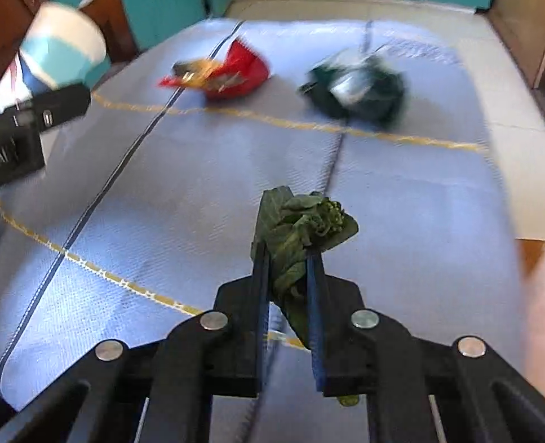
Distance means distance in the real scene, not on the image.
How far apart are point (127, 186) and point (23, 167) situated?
15.3 centimetres

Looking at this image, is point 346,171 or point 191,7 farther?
point 191,7

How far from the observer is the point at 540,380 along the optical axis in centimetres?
11.5

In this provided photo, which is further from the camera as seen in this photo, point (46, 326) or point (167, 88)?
point (167, 88)

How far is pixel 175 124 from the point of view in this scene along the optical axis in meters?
0.278

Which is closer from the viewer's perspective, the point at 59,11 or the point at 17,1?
the point at 59,11

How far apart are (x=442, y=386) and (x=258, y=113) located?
243mm

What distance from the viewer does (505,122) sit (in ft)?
2.690

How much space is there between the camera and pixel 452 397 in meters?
0.064

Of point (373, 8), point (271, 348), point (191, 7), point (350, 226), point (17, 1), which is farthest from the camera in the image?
point (373, 8)

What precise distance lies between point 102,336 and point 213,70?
0.204 meters

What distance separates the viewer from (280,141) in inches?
9.73

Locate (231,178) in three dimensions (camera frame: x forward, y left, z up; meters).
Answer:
(0.232, 0.028, 0.029)

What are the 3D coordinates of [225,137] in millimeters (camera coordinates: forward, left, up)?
(257, 36, 63)

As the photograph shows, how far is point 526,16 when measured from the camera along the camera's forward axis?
2.762ft

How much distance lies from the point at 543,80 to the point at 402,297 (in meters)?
1.260

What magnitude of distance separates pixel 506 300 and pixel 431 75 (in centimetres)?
21.0

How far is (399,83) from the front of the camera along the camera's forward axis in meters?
0.211

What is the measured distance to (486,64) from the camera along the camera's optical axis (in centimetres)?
98.7

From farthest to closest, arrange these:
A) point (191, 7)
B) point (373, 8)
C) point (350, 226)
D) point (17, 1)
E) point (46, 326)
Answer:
point (373, 8) > point (191, 7) > point (17, 1) > point (46, 326) > point (350, 226)

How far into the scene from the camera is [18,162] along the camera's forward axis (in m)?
0.091

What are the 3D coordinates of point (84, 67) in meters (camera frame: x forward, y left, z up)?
(0.147, 0.098, 0.075)

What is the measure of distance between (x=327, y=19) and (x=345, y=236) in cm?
141.1
